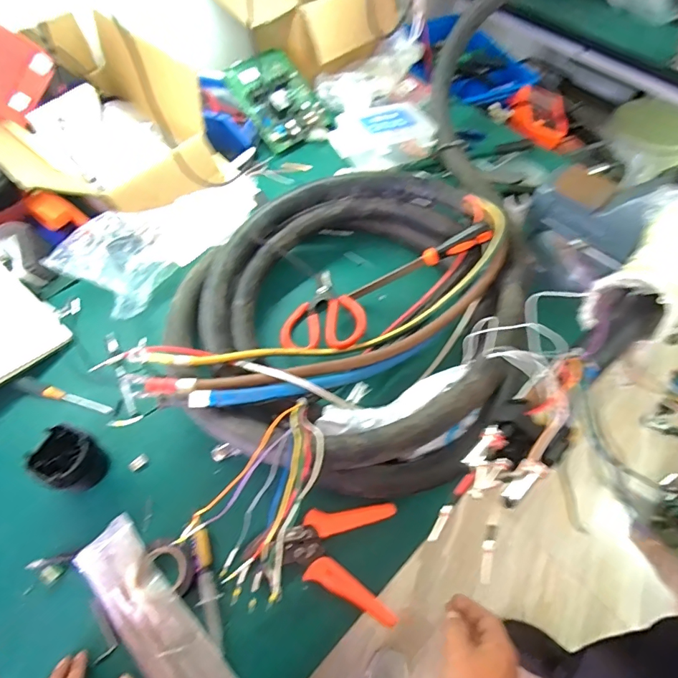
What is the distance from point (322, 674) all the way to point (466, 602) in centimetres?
101.7

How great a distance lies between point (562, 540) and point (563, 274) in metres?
0.983

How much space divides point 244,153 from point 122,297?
0.418 m

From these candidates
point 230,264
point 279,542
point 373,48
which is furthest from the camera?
point 373,48

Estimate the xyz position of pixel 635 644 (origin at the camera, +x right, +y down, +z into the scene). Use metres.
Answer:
(0.517, 0.533, 0.777)

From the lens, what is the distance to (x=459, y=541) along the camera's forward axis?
4.443 feet

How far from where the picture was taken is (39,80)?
0.766 meters

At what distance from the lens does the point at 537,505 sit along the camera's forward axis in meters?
1.380

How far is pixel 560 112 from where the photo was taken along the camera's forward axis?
1170 millimetres

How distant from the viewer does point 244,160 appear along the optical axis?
2.958 ft

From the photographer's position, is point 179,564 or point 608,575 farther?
point 608,575

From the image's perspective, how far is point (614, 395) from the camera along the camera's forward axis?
1529 millimetres

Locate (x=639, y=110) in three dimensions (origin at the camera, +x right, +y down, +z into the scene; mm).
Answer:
(1190, -907, 1765)

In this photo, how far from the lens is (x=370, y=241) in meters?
0.795

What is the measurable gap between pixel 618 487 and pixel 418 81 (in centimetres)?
98.5

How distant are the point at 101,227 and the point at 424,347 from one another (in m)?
0.525

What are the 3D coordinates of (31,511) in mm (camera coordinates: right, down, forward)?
(-405, 227, 586)

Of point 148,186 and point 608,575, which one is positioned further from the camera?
point 608,575

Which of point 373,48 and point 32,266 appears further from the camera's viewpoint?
point 373,48

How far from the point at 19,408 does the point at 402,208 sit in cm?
67.1

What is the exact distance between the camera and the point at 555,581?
1317 mm

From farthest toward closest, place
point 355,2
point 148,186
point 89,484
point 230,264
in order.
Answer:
point 355,2 → point 148,186 → point 230,264 → point 89,484

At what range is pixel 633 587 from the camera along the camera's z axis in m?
1.289
